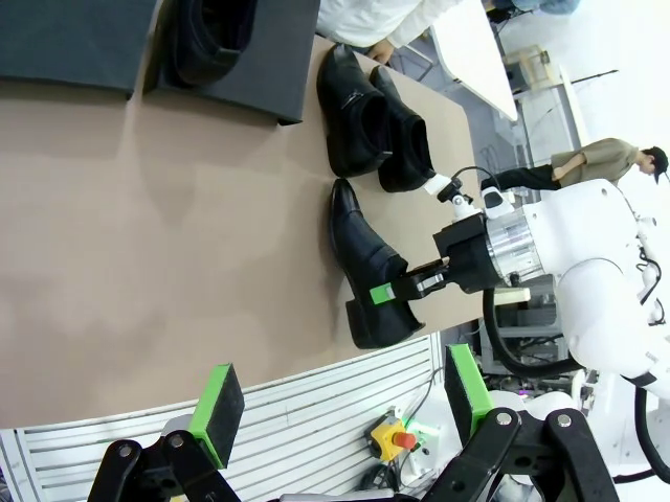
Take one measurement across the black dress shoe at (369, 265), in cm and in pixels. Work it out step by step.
Actual span ≈ 26.2 cm
Opposite edges: (347, 181), (391, 344)
Span in pixels = √((391 − 347)² + (344 − 181)²) = 169 px
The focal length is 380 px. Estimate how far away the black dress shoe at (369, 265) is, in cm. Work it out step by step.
Depth = focal length × actual span / span in pixels = 380 × 26.2 / 169 = 58.9 cm
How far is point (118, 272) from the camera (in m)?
0.387
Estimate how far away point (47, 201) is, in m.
0.332
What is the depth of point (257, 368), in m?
0.497
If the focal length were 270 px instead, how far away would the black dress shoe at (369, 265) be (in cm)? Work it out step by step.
Depth = focal length × actual span / span in pixels = 270 × 26.2 / 169 = 41.9 cm
